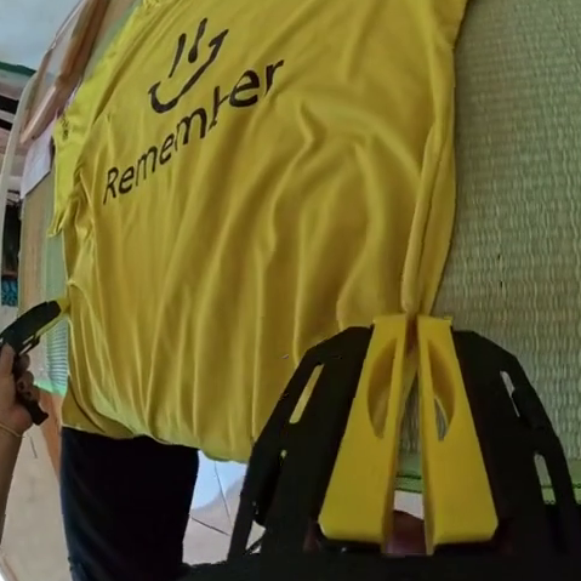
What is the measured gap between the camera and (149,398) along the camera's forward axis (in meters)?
0.379

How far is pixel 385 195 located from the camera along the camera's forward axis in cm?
21.6

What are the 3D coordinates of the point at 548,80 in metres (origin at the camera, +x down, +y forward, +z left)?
(-0.146, 0.155, -0.151)

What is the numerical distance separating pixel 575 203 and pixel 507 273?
6.0 cm

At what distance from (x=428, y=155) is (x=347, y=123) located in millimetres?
78

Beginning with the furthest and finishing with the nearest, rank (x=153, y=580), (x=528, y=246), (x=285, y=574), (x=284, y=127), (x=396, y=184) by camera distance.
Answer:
(x=153, y=580), (x=284, y=127), (x=396, y=184), (x=528, y=246), (x=285, y=574)

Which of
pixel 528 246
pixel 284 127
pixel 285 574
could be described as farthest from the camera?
pixel 284 127

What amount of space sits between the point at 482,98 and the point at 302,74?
15.7cm

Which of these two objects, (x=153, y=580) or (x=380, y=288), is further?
(x=153, y=580)

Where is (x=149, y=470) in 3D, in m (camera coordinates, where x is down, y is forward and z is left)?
(0.294, 0.541, 0.266)

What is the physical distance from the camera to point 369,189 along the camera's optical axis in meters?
0.225

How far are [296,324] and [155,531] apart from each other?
497 millimetres

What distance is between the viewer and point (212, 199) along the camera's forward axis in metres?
0.328

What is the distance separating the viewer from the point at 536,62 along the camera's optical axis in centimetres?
15.9

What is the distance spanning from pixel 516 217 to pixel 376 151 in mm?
106

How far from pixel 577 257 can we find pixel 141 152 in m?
0.499

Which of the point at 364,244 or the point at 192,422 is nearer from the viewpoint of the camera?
the point at 364,244

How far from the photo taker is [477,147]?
0.606 feet

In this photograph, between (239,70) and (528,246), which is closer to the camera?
(528,246)

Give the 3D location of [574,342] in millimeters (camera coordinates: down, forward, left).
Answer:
(26, 140, -154)

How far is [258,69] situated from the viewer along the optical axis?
0.309m

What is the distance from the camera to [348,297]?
0.228m

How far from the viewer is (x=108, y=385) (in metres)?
0.464
